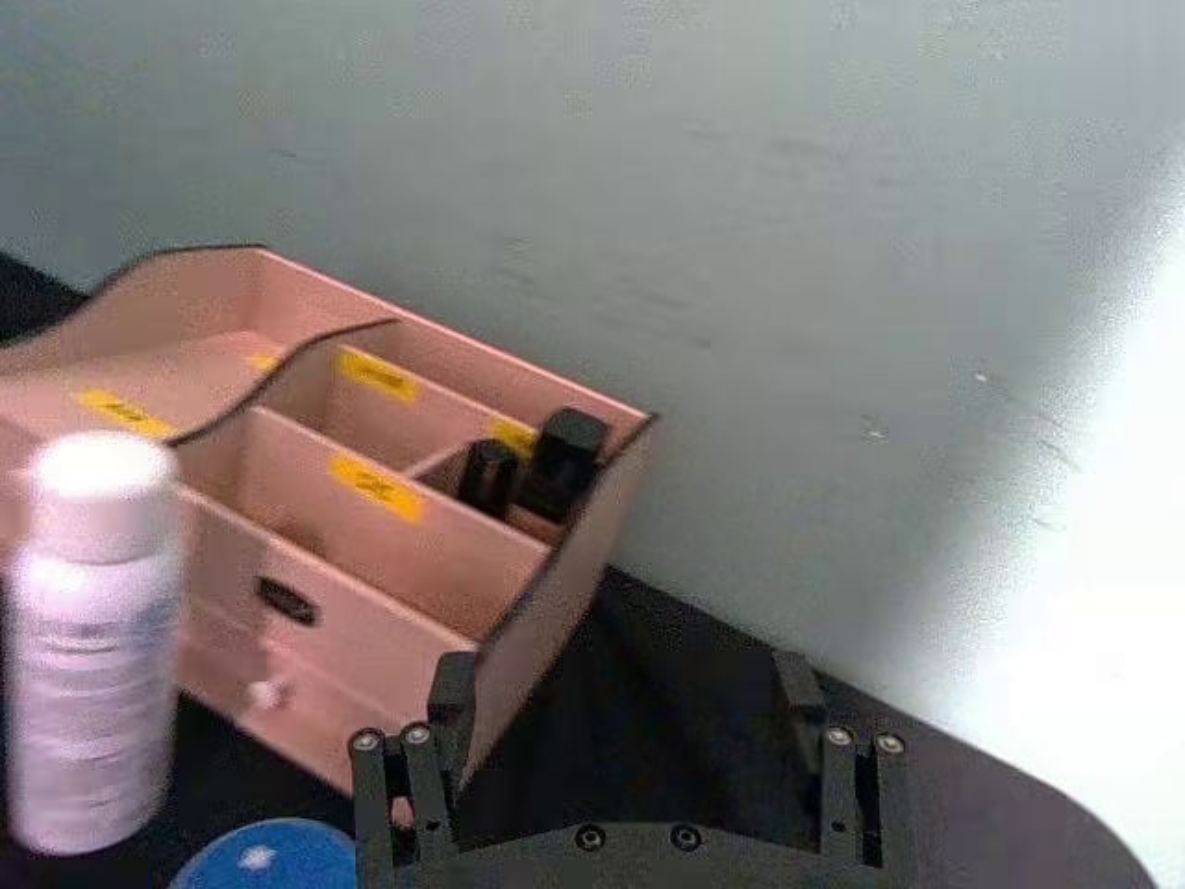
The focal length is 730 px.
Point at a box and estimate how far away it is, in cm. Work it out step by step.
Pixel: (323, 412)
Endpoints: (199, 700), (372, 296)
Apparent size = √((372 − 199)² + (700 − 296)²) = 439 px
Actual size ≈ 23.6 cm
Distance from the camera = focal length × actual size / apparent size = 730 × 23.6 / 439 = 39.2 cm
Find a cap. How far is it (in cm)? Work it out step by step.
Pixel: (100, 486)
Endpoints: (103, 432), (103, 562)
Apparent size = 562 − 432 = 130 px
Actual size ≈ 3.8 cm
Distance from the camera = focal length × actual size / apparent size = 730 × 3.8 / 130 = 21.3 cm
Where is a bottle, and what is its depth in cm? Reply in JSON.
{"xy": [93, 615], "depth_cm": 20.8}
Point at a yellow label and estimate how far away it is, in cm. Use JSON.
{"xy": [363, 480], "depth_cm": 32.9}
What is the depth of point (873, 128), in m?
0.385
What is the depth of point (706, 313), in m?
0.447
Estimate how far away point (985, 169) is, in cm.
37.1
